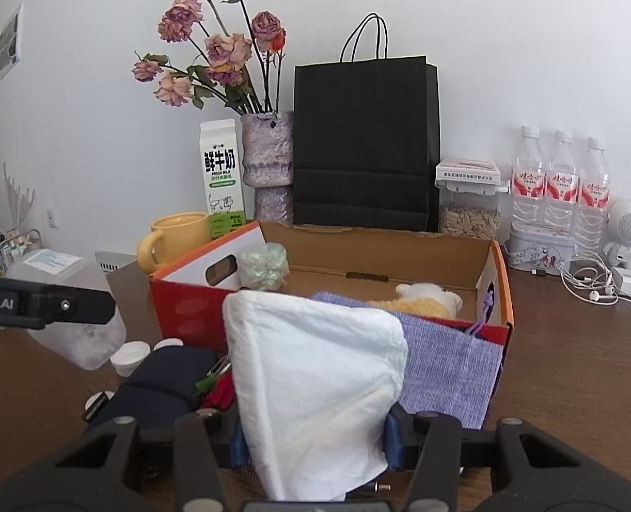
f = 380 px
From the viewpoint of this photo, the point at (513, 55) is 22.0 in away.
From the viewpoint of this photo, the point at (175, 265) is 15.5 in away.
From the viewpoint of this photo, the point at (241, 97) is 27.9 in away.
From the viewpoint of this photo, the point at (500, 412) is 10.0 in away.
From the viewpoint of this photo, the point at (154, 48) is 36.5 in away.
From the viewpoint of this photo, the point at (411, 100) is 22.6 in away.
